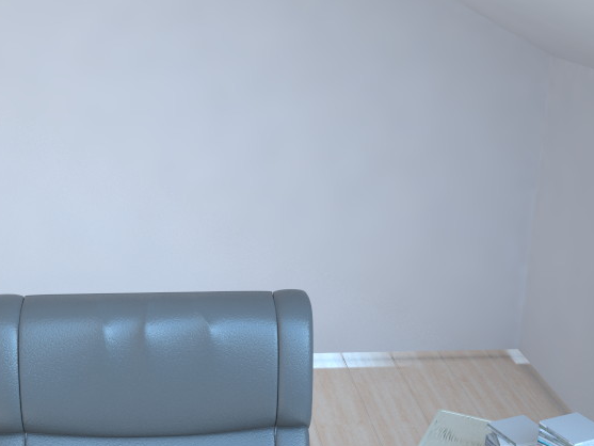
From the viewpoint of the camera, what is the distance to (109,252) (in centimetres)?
444

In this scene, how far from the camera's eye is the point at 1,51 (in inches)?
161

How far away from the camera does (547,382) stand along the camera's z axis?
453 cm

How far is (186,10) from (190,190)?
82cm

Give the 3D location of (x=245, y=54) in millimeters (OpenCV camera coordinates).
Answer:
(-232, -754, 4264)

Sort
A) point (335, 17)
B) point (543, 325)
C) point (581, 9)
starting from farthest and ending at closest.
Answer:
point (543, 325)
point (335, 17)
point (581, 9)

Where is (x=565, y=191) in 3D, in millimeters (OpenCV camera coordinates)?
(1182, -137, 4323)

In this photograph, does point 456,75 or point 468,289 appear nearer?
point 456,75

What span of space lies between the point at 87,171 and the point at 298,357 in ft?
8.18

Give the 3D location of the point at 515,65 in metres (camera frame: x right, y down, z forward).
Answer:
(0.99, -0.72, 4.46)

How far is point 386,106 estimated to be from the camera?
174 inches

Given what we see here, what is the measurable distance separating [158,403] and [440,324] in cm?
291

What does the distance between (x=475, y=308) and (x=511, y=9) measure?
174 centimetres

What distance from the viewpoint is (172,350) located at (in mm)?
2053

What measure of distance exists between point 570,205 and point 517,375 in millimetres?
923

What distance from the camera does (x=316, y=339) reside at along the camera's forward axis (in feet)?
15.5

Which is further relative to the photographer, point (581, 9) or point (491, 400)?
point (491, 400)

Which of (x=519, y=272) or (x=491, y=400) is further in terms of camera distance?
(x=519, y=272)

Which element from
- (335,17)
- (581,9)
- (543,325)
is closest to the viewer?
(581,9)

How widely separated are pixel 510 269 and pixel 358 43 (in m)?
1.36

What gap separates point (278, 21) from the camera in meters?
4.24

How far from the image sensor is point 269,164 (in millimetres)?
4428

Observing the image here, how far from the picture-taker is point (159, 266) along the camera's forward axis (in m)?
4.49
